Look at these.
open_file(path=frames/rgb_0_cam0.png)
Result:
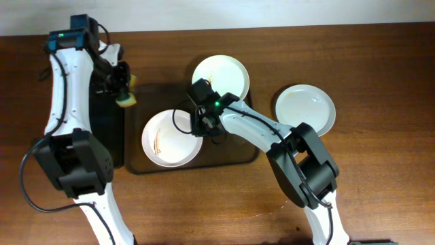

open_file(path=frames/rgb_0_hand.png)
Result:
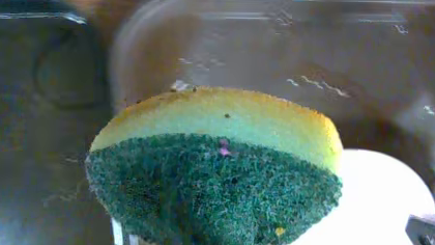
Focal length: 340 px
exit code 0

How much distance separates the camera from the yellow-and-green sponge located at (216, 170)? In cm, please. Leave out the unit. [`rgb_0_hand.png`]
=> 7.0
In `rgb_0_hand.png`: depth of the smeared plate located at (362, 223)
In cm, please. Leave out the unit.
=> 26.4
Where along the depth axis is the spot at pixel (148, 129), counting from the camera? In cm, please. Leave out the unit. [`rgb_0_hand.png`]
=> 7.4
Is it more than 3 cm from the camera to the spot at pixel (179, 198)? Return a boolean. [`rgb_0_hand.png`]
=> True
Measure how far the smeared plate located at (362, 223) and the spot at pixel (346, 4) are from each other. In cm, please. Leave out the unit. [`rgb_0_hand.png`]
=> 16.8
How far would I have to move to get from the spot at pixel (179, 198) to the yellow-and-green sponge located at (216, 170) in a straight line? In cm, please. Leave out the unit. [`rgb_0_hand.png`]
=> 1.1
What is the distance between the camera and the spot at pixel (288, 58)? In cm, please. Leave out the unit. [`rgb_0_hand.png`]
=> 22.7
